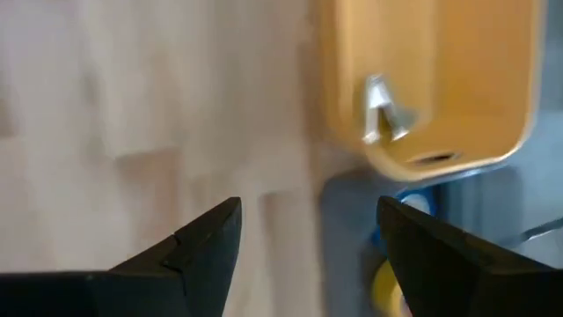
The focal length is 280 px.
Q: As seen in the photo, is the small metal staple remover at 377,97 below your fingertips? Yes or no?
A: no
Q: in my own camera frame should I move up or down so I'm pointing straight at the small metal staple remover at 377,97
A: up
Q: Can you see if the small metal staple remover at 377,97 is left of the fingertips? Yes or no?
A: no
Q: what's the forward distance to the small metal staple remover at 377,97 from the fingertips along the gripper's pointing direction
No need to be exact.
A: 5 inches
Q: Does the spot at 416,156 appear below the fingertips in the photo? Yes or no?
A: no
